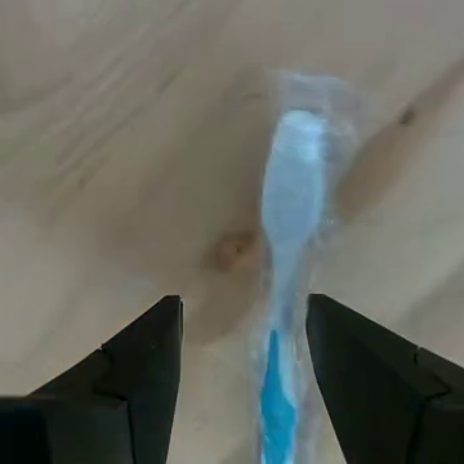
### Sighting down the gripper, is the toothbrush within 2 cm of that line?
no

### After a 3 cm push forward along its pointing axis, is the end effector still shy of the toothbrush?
no

